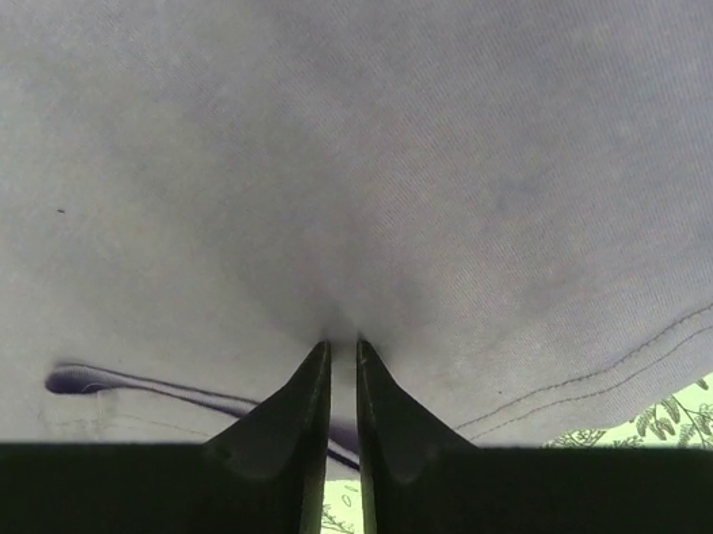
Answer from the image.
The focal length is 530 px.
Of the spot at pixel (73, 353) and the spot at pixel (117, 517), the one sitting further away is the spot at pixel (73, 353).
Relative to the camera, the spot at pixel (302, 267) sits at a depth of 132 millimeters.
Measured point to point, the spot at pixel (117, 517) and the spot at pixel (510, 254) are 108 millimeters apart.
The spot at pixel (510, 254) lies at roughly 126 millimeters from the camera.
The distance from the camera to the spot at pixel (446, 289) is 134 millimeters.
The spot at pixel (439, 159) is at a depth of 111 millimeters.
By my estimate, the spot at pixel (351, 225) is 123 millimeters from the camera.
